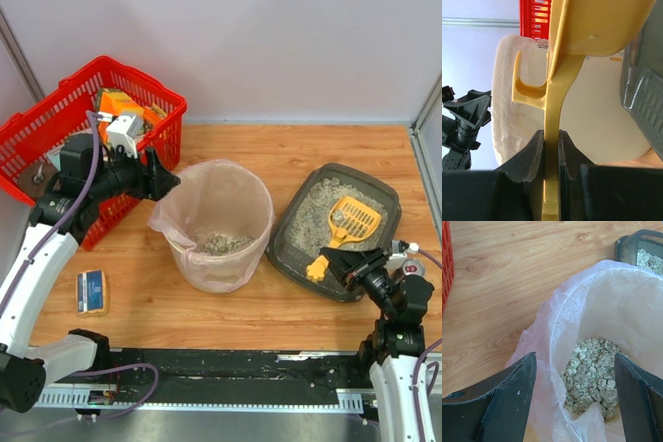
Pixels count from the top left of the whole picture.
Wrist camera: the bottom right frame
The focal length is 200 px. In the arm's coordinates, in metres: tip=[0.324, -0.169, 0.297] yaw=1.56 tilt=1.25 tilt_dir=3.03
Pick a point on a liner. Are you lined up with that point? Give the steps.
Liner: pixel (654, 327)
Spot straight below the gripper: (559, 367)
Error right in the image ≈ 0.172 m
Error up in the image ≈ 0.088 m
Image right, in the arm's axes = (cos(yaw), sin(yaw)) = (cos(1.56), sin(1.56)) = (0.011, 1.000)
Image up, in the arm's axes = (-sin(yaw), cos(yaw)) = (-1.000, 0.011)
Move = error right * image right + error up * image up = 0.172 * (0.011, 1.000) + 0.088 * (-1.000, 0.011) = (-0.086, 0.173) m
Goal = tip + move = (0.324, -0.169) + (-0.086, 0.173) = (0.238, 0.004) m
Length of the move = sqrt((-0.086)^2 + 0.173^2) = 0.193 m
Lined up (within 0.02 m)? 0.193 >= 0.02, so no
